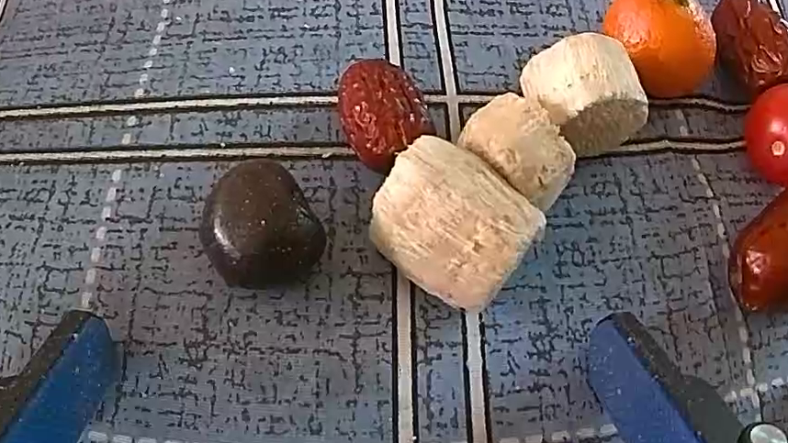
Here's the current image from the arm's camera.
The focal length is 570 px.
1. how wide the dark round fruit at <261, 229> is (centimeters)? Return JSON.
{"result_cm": 2.3}
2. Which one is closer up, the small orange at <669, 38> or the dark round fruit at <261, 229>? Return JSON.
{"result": "dark round fruit"}
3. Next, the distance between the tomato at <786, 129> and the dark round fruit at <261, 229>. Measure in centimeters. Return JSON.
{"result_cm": 13.6}
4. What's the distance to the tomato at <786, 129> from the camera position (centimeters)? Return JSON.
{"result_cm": 11.9}
